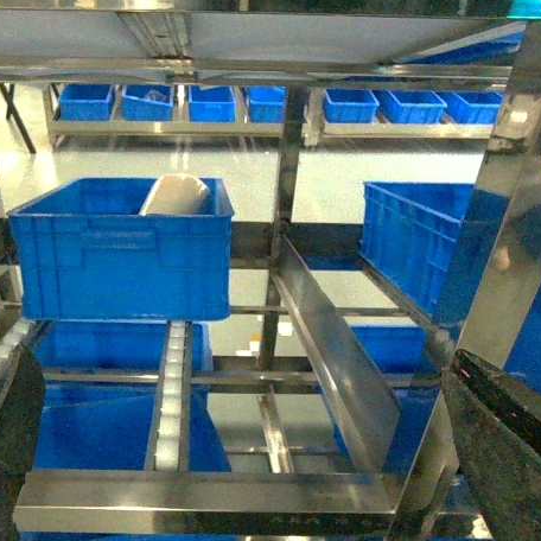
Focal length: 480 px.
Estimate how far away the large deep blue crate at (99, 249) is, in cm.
68.7
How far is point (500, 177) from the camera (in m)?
0.274
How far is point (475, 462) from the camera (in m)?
0.089
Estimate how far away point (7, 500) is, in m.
0.087
